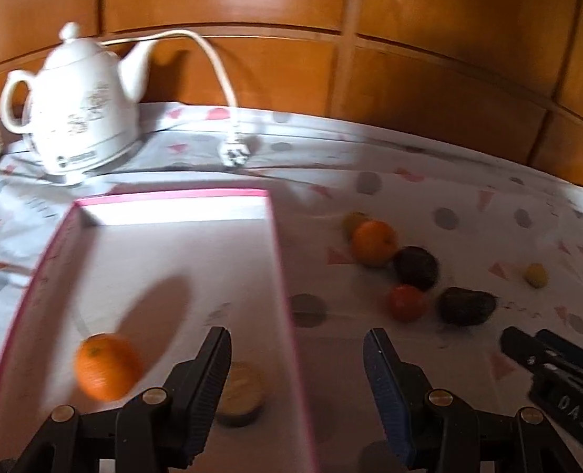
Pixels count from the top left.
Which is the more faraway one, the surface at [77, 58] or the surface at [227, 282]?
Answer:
surface at [77, 58]
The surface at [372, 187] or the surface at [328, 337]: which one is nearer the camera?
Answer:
surface at [328, 337]
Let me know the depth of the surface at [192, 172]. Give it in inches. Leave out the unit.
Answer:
13.0
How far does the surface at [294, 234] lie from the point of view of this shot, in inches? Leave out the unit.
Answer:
11.5
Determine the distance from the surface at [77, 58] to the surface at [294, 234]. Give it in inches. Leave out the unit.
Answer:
13.1
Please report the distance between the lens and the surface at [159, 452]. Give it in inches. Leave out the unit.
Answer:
2.3
